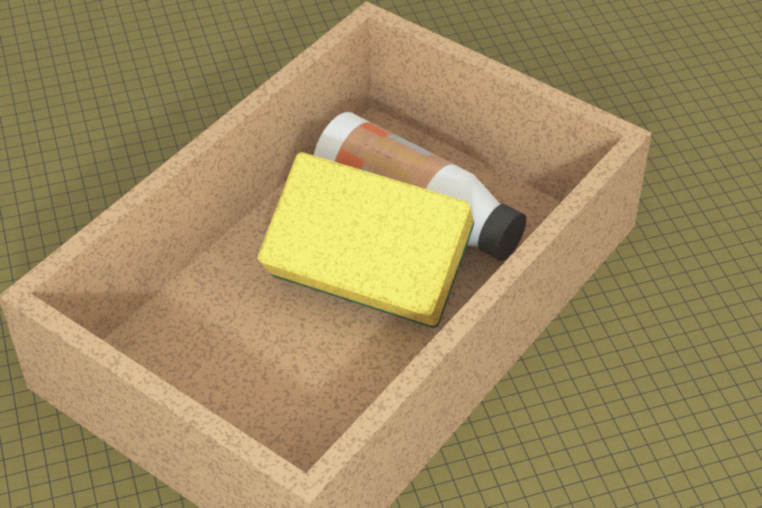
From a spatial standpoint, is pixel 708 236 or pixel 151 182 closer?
pixel 151 182

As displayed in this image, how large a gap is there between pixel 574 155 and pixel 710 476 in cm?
20.4

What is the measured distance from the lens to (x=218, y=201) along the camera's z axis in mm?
794

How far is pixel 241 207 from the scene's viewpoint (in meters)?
0.818

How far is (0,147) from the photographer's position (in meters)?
0.872

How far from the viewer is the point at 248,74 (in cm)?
91.9

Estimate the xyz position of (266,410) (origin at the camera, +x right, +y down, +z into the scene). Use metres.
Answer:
(-0.060, 0.083, 0.728)

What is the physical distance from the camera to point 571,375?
747 mm

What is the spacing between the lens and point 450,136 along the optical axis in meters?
0.860

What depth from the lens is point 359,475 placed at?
63.9 centimetres

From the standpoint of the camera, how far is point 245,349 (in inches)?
29.77

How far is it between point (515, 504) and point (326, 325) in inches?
5.91

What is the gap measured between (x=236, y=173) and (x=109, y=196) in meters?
0.095

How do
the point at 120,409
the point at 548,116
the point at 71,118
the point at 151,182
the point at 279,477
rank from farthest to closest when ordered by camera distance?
the point at 71,118, the point at 548,116, the point at 151,182, the point at 120,409, the point at 279,477

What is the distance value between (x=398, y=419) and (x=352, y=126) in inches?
8.92

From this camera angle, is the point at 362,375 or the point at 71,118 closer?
the point at 362,375

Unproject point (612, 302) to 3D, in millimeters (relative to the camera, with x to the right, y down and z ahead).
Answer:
(131, 27, 782)

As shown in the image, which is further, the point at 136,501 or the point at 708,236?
the point at 708,236

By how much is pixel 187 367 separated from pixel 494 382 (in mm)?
165

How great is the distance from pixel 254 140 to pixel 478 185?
0.131 m

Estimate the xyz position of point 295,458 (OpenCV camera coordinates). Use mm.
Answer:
(-44, 105, 708)

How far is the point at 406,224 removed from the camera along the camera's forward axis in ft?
2.440

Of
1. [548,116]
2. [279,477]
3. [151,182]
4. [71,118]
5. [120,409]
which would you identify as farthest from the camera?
[71,118]
